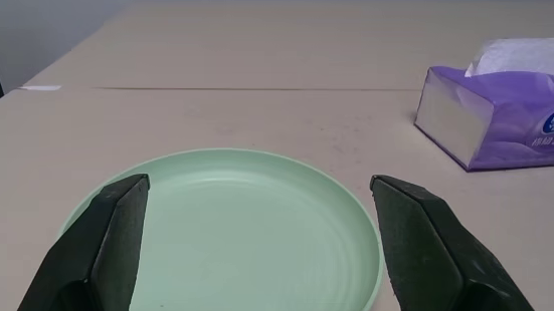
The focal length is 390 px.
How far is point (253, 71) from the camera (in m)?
0.545
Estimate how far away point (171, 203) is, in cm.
28.5
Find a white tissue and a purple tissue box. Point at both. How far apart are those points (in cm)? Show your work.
White tissue: at (515, 53), depth ≈ 32.6 cm
Purple tissue box: at (490, 120), depth ≈ 29.9 cm
Gap in the image plane ≈ 7.2 cm
Depth gap = 32.6 - 29.9 = 2.7 cm
Total distance = sqrt(gap in the image plane^2 + depth gap^2) = sqrt(7.2^2 + 2.7^2) = 7.7 cm
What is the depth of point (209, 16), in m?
0.870
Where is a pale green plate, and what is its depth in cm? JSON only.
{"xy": [257, 244], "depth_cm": 24.8}
